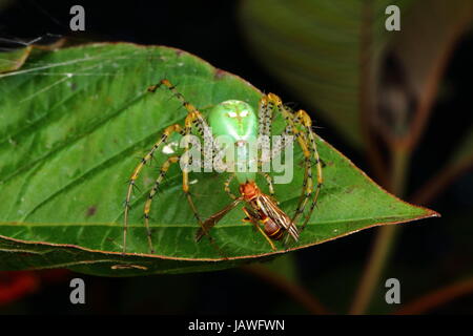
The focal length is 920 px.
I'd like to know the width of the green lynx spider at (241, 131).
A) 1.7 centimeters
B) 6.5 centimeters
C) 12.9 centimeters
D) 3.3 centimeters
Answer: D) 3.3 centimeters
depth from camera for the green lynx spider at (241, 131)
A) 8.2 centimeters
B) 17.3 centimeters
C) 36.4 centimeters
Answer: B) 17.3 centimeters
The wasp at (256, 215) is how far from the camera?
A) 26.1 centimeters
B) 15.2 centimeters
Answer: B) 15.2 centimeters
